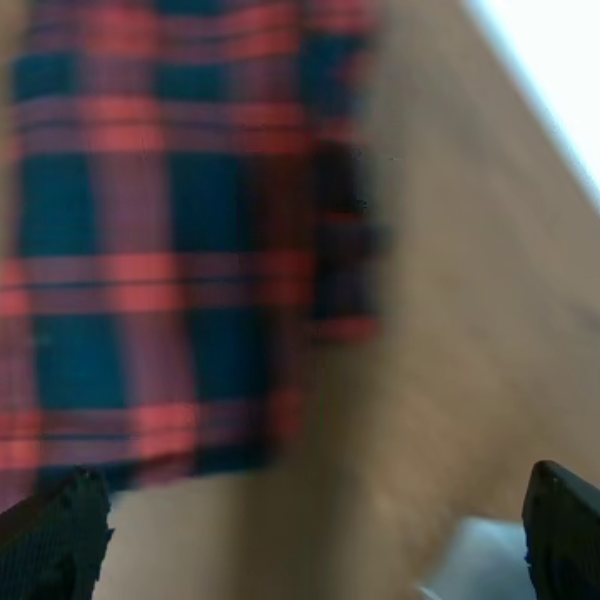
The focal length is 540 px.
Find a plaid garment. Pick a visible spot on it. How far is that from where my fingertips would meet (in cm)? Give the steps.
Where the fingertips would meet: pixel (298, 492), depth ≈ 9.5 cm
Plaid garment: pixel (187, 260), depth ≈ 28.1 cm
Ahead = object depth - fingertip depth = 28.1 - 9.5 = 18.6 cm
Right of the fingertips ≈ -5.9 cm
Down from the fingertips ≈ -5.4 cm
Straight-line distance = sqrt(ahead^2 + right^2 + down^2) = sqrt(18.6^2 + (-5.9)^2 + (-5.4)^2) = 20.2 cm
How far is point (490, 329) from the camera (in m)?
0.42
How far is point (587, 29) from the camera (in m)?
0.42
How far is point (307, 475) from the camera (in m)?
0.34
